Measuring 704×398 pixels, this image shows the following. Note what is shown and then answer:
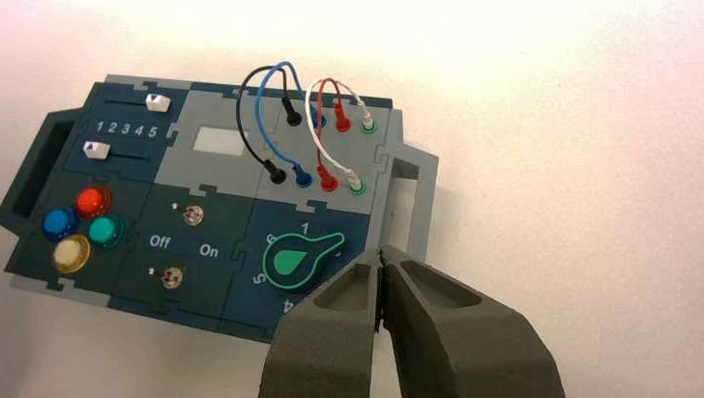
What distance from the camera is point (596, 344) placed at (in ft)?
1.146

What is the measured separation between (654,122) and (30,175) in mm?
612

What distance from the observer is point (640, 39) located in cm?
44.3

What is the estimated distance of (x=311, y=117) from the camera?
0.360 meters

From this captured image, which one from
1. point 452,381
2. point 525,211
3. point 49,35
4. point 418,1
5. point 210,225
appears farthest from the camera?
point 49,35

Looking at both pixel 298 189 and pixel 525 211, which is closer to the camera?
pixel 298 189

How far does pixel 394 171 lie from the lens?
0.346 metres

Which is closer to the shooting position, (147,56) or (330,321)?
(330,321)

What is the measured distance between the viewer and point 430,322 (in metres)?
0.083

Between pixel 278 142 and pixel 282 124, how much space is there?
0.019m

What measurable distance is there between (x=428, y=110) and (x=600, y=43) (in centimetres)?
20.5

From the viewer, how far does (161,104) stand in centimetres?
38.5

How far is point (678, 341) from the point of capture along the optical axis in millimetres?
341

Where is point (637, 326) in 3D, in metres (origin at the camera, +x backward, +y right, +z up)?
(-0.349, 0.244, -0.109)

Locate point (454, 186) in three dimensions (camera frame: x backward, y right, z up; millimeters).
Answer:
(-416, 104, 12)

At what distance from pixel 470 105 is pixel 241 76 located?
27.6 cm

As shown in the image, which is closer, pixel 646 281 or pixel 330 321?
pixel 330 321

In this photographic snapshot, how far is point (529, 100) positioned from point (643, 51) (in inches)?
5.38

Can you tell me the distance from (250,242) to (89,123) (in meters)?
0.216

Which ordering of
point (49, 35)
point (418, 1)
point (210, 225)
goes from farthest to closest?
point (49, 35)
point (418, 1)
point (210, 225)

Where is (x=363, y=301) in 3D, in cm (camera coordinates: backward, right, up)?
(-9.5, 0.3, -2.4)

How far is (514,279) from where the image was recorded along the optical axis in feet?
1.235

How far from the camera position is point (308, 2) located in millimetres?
530
